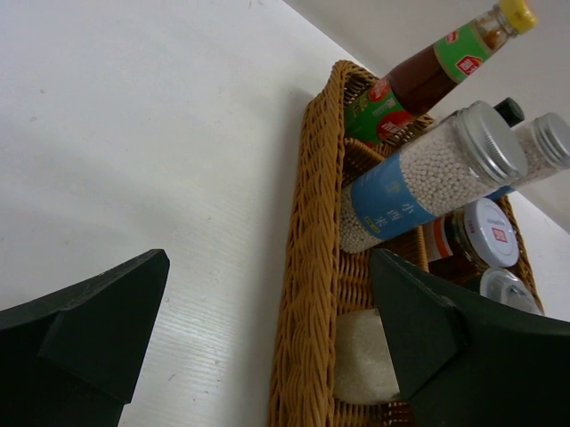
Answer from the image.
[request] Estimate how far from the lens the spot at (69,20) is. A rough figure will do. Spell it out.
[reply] Two hundred sixty-eight millimetres.
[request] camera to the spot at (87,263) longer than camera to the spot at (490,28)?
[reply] No.
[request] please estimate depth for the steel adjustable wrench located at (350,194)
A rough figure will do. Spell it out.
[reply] Not visible.
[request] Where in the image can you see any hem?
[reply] Hem not found.
